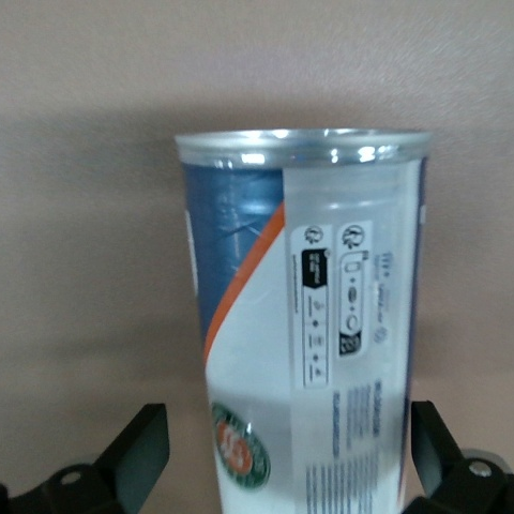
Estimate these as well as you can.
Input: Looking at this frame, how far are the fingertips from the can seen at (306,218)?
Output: I'd put it at 95 millimetres.
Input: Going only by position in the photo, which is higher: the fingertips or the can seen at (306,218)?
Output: In the photo, the can seen at (306,218) appears higher than the fingertips.
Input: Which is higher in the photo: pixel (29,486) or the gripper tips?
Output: In the photo, the gripper tips appear higher than pixel (29,486).
